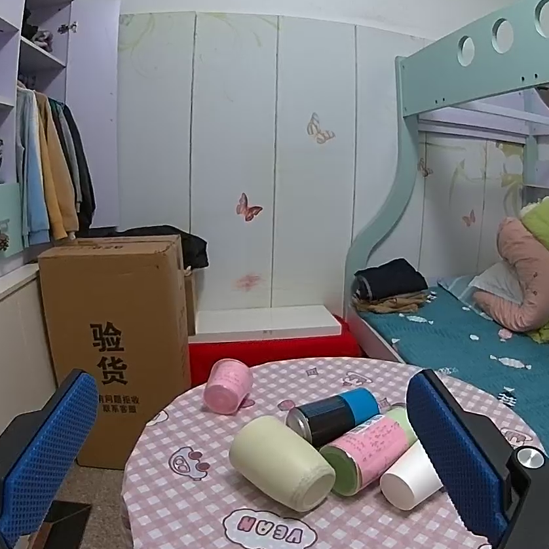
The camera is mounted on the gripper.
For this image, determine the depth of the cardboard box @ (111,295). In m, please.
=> 1.166 m.
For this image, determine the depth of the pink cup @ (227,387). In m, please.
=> 0.561 m.
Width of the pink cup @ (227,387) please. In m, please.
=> 0.064 m.
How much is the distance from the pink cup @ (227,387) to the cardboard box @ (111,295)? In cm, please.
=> 72.4 cm.
